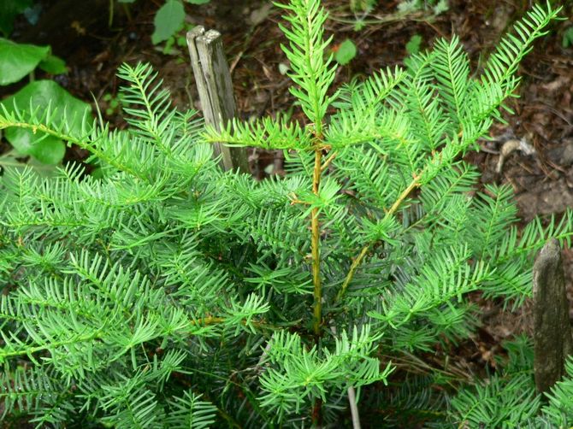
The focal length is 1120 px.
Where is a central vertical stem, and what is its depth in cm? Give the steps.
Position in the image: (316, 249)
Endpoints: (316, 149), (317, 340)
Size in pixels = sqrt((317 - 316)**2 + (340 - 149)**2) = 191 px
Actual size ~ 17.5 cm
Distance from the camera = focal length * actual size / size in pixels = 1120 * 17.5 / 191 = 102.6 cm
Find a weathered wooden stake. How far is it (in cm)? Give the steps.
Position in the image: (215, 89)
Endpoints: (199, 26), (235, 169)
Size in pixels = sqrt((235 - 199)**2 + (169 - 26)**2) = 147 px
Actual size ~ 18.4 cm
Distance from the camera = focal length * actual size / size in pixels = 1120 * 18.4 / 147 = 140.2 cm
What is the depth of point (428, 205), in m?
1.18
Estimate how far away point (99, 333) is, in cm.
94.8
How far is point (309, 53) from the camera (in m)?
0.90
